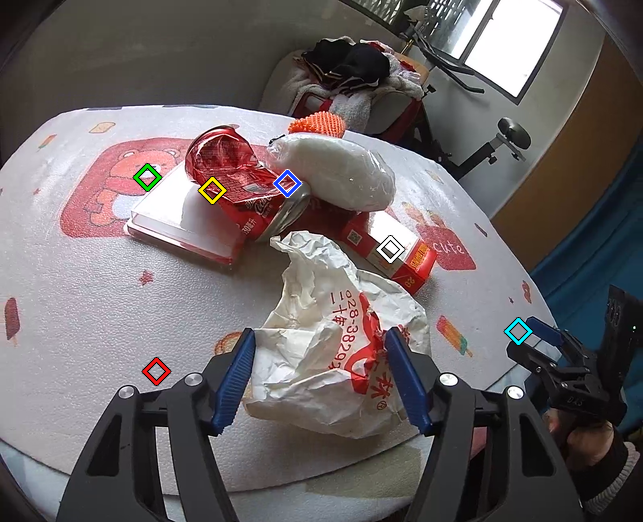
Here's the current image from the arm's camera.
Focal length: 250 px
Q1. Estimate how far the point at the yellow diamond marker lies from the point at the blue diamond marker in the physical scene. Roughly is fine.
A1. 5 centimeters

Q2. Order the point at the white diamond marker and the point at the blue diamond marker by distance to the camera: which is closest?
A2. The point at the blue diamond marker

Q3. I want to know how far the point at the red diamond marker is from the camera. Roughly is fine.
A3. 11 centimeters

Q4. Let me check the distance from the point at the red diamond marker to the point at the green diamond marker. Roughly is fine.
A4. 19 centimeters

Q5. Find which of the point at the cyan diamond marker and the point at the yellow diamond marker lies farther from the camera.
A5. The point at the cyan diamond marker

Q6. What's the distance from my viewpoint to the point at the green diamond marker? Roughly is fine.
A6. 20 centimeters

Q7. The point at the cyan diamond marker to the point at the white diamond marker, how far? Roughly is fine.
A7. 24 centimeters

